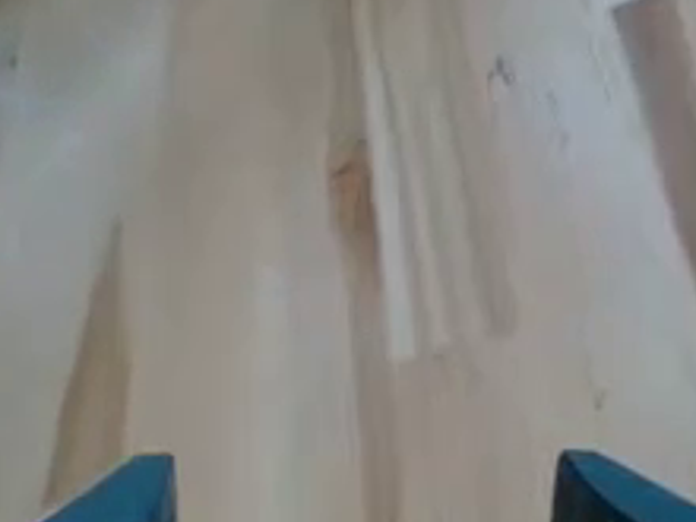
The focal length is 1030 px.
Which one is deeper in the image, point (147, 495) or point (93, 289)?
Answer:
point (93, 289)
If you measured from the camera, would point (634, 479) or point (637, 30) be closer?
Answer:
point (634, 479)
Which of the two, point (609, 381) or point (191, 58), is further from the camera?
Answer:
point (191, 58)
